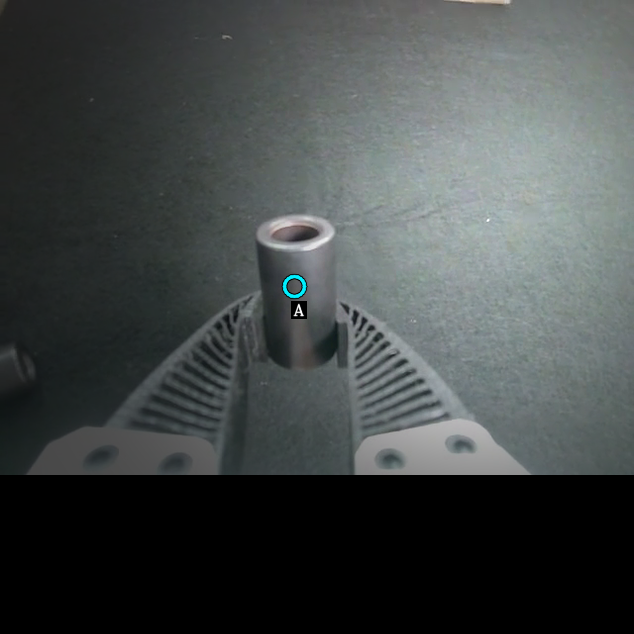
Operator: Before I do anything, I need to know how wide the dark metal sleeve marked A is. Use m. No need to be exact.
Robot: 0.02 m.
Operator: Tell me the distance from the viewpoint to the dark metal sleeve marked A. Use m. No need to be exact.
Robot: 0.11 m.
